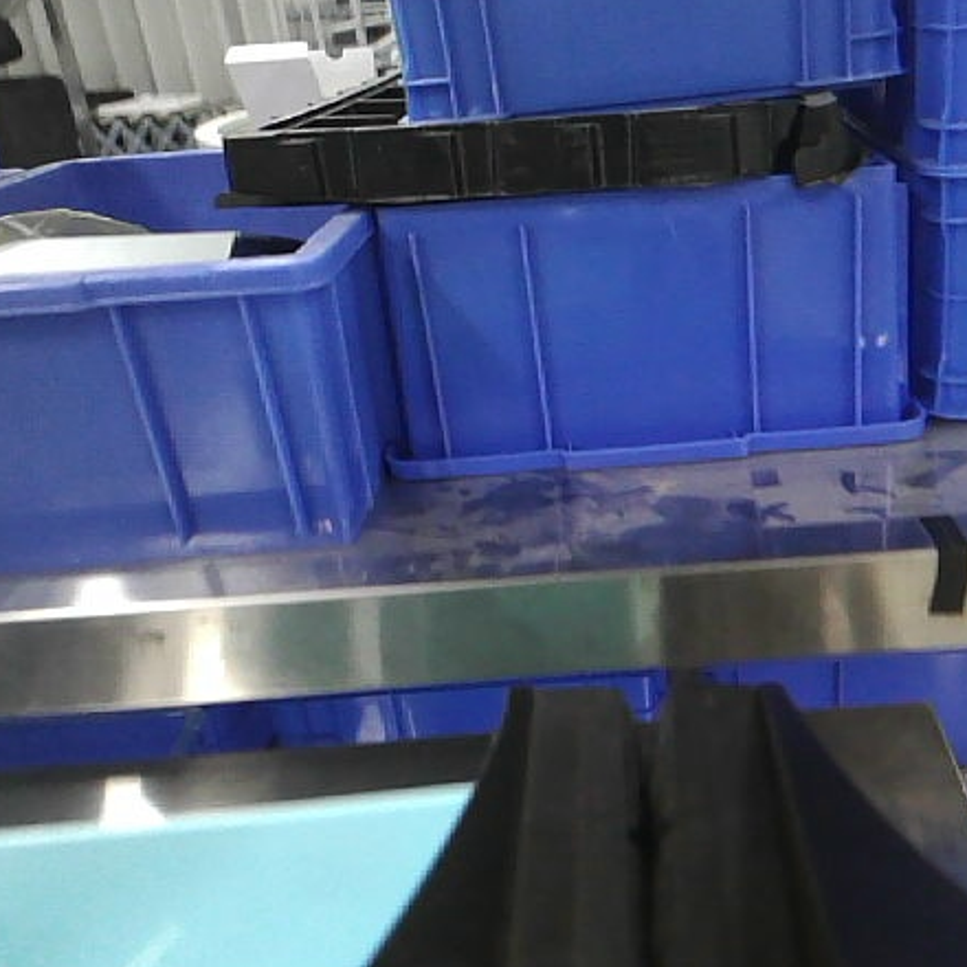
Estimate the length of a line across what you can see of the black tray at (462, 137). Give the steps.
Real span ≈ 36.9 cm
Edges: (224, 141), (850, 133)
Span in the image = √((850 − 224)² + (141 − 133)²) = 626 px
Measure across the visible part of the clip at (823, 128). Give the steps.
Real span ≈ 4.9 cm
Edges: (820, 96), (830, 181)
Span in the image = √((830 − 820)² + (181 − 96)²) = 86 px
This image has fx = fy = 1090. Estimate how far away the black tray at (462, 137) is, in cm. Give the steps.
Distance from the camera = focal length × real span / span in the image = 1090 × 36.9 / 626 = 64.3 cm
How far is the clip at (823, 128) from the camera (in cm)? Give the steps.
Distance from the camera = focal length × real span / span in the image = 1090 × 4.9 / 86 = 62.1 cm
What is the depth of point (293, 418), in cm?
58.8
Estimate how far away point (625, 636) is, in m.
0.561
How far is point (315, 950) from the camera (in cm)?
43.1
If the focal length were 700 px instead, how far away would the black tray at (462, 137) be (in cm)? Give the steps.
Distance from the camera = focal length × real span / span in the image = 700 × 36.9 / 626 = 41.3 cm
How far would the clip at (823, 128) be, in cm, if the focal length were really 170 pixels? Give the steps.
Distance from the camera = focal length × real span / span in the image = 170 × 4.9 / 86 = 9.7 cm
